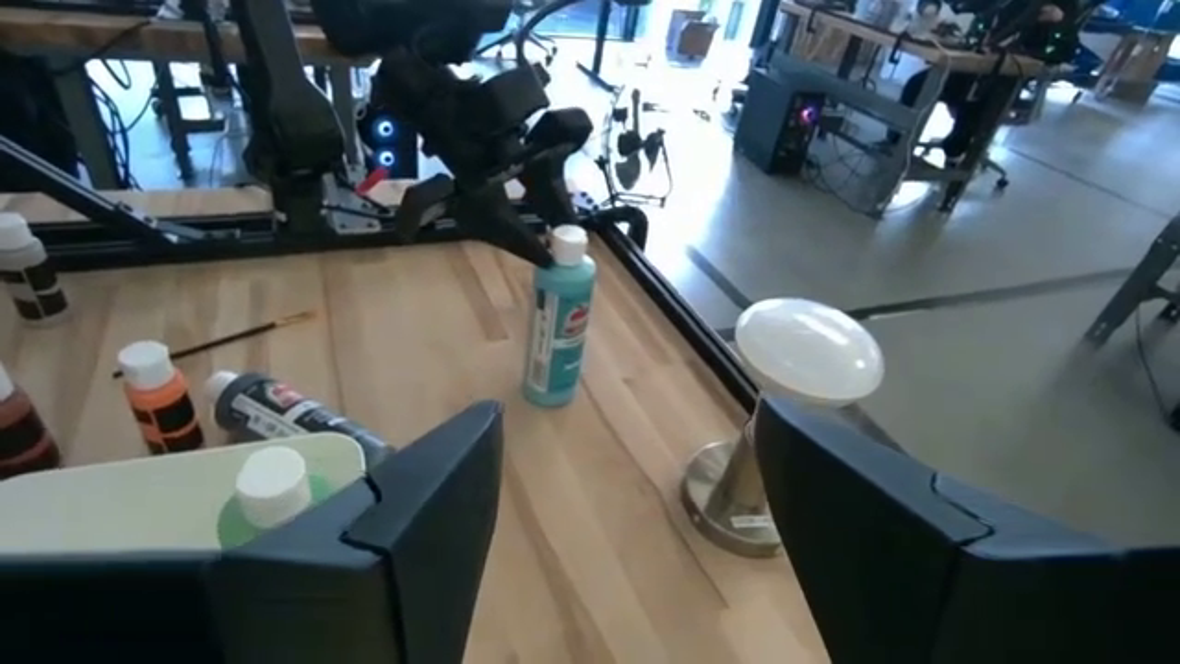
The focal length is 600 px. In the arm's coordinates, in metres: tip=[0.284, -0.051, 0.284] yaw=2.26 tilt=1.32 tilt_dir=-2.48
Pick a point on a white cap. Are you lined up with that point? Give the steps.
White cap: at (271, 489)
Spot straight below the gripper: below the picture
Offset right in the picture: about -0.127 m
Offset up in the picture: about 0.082 m
Picture right, in the arm's axes = (cos(yaw), sin(yaw)) = (cos(2.26), sin(2.26)) = (-0.636, 0.772)
Picture up, in the arm's axes = (-sin(yaw), cos(yaw)) = (-0.772, -0.636)
Move = offset right * picture right + offset up * picture up = -0.127 * (-0.636, 0.772) + 0.082 * (-0.772, -0.636) = (0.017, -0.150) m
Target = tip + move = (0.284, -0.051) + (0.017, -0.150) = (0.301, -0.201) m
Distance to move = sqrt(0.017^2 + (-0.150)^2) = 0.151 m
Lined up (within 0.02 m)? 0.151 >= 0.02, so no
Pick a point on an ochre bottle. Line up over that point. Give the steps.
Ochre bottle: at (153, 380)
Spot straight below the gripper: below the picture
Offset right in the picture: about -0.276 m
Offset up in the picture: about 0.220 m
Picture right, in the arm's axes = (cos(yaw), sin(yaw)) = (cos(2.26), sin(2.26)) = (-0.636, 0.772)
Picture up, in the arm's axes = (-sin(yaw), cos(yaw)) = (-0.772, -0.636)
Move = offset right * picture right + offset up * picture up = -0.276 * (-0.636, 0.772) + 0.220 * (-0.772, -0.636) = (0.006, -0.353) m
Target = tip + move = (0.284, -0.051) + (0.006, -0.353) = (0.290, -0.404) m
Distance to move = sqrt(0.006^2 + (-0.353)^2) = 0.353 m
Lined up before the move (within 0.02 m)? 0.353 >= 0.02, so no
